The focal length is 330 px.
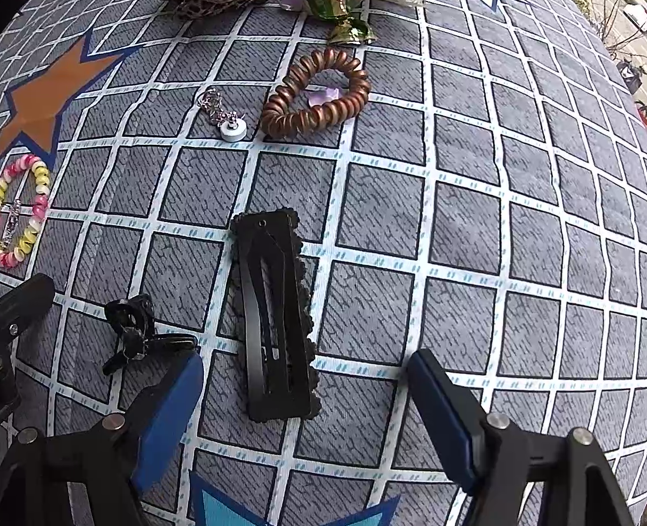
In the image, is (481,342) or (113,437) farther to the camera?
(481,342)

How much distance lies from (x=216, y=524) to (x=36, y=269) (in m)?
0.156

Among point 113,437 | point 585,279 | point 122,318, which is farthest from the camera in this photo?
point 585,279

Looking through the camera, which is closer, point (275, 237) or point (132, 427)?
point (132, 427)

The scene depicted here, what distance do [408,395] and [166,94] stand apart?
192mm

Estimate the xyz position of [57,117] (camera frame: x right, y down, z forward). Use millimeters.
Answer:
(-175, -99, 148)

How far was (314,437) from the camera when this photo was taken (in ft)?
0.373

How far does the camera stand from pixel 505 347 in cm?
12.4

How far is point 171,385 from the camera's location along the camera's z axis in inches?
3.38

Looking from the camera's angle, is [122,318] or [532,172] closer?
[122,318]

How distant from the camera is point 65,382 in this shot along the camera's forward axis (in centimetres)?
11.3

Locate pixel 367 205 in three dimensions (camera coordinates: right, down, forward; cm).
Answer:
(1.9, -2.4, 13.6)

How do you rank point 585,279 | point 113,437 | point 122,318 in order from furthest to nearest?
point 585,279 → point 122,318 → point 113,437

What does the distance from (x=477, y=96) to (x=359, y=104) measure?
3.06 inches

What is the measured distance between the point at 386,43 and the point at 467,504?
249mm

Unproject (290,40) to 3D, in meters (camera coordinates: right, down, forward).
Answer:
(-0.017, -0.133, 0.162)

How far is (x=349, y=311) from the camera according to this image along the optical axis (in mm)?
126

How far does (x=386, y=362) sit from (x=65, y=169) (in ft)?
0.646

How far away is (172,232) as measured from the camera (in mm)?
132

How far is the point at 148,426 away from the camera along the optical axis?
0.067 metres

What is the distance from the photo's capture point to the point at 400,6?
0.582ft

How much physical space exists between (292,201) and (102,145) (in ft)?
0.378

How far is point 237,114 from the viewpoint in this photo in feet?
0.485
